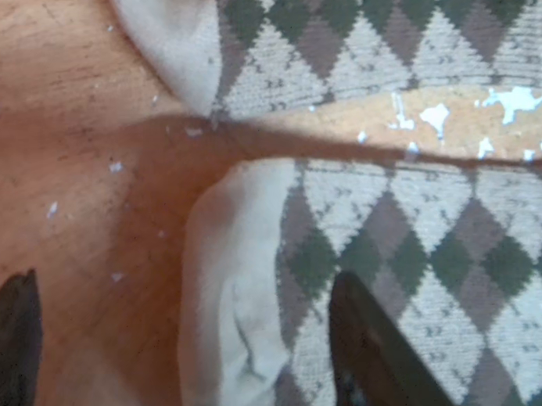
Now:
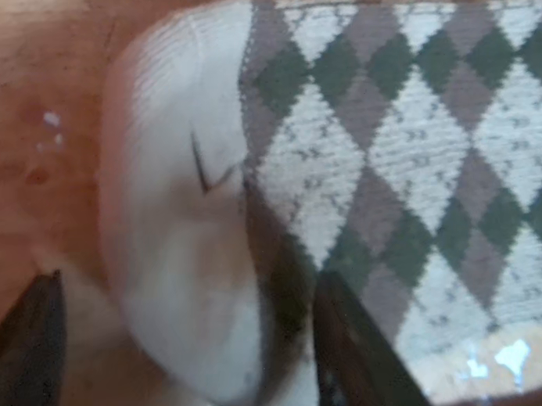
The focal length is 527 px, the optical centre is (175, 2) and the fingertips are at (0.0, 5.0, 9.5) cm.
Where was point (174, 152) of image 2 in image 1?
out of view
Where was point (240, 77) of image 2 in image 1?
out of view
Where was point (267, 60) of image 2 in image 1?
out of view
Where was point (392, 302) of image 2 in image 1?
[326, 44]
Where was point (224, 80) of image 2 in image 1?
out of view
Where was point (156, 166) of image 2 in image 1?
out of view
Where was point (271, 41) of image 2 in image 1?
out of view
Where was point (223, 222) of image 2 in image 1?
out of view
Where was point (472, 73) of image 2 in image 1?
out of view
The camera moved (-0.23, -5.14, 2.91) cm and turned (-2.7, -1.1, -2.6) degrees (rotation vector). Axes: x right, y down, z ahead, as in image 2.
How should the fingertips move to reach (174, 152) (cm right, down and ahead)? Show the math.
In image 1: out of view, so can't triangulate
Depth by eye ≈ 9.6 cm
Right of the camera = (x − centre x) × depth / focal length = (174 − 175) × 9.6 / 527 = 0.0 cm
Down from the camera = (y − centre y) × depth / focal length = (152 − 2) × 9.6 / 527 = 2.7 cm
Offset = (right, down, depth) − fingertips = (0.0, 2.7, 9.6) − (0.0, 5.0, 9.5) = (0.0, -2.3, 0.1) cm
If I closed now, would that point be between the fingertips? no
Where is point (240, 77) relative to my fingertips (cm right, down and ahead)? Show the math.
In image 1: out of view, so can't triangulate
Depth by eye ≈ 10.3 cm
Right of the camera = (x − centre x) × depth / focal length = (240 − 175) × 10.3 / 527 = 1.3 cm
Down from the camera = (y − centre y) × depth / focal length = (77 − 2) × 10.3 / 527 = 1.5 cm
Offset = (right, down, depth) − fingertips = (1.3, 1.5, 10.3) − (0.0, 5.0, 9.5) = (1.3, -3.5, 0.8) cm
If I closed now, would that point be between the fingertips? no
